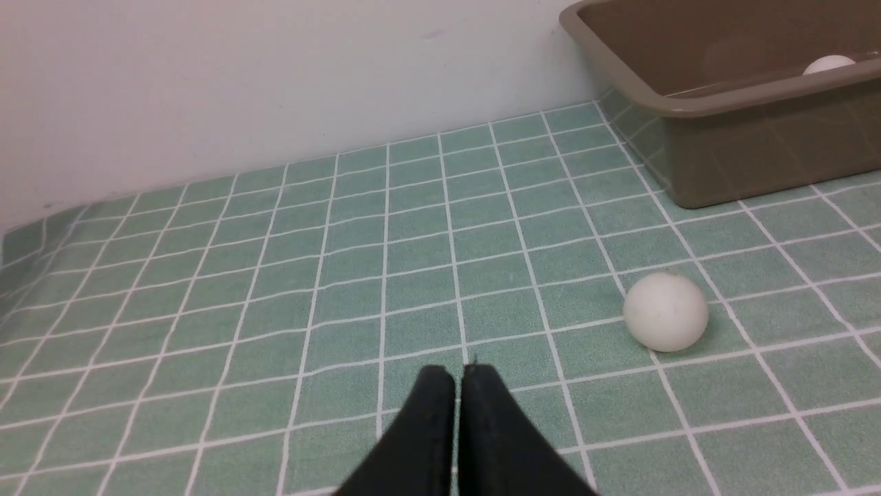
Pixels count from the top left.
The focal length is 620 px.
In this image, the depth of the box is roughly 36.8 centimetres.
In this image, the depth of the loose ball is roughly 30.3 centimetres.
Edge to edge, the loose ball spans 4.0 centimetres.
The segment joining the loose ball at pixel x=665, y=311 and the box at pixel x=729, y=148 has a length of 12.6 centimetres.
